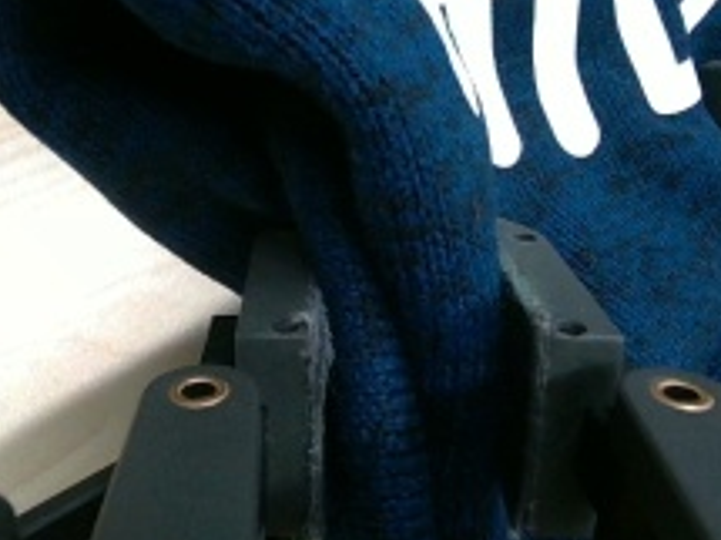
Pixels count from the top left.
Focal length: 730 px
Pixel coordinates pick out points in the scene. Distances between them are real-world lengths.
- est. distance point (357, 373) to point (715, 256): 90 millimetres
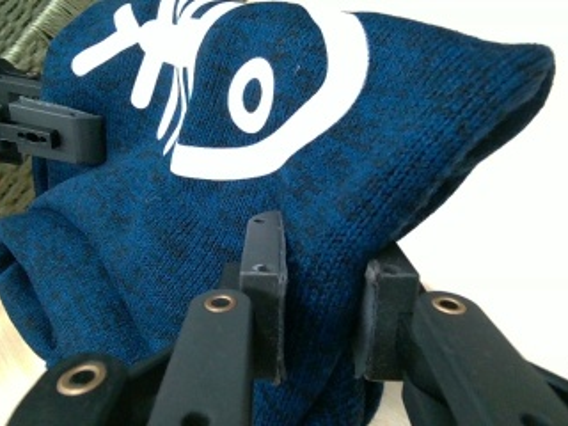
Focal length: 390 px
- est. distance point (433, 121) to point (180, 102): 106 millimetres
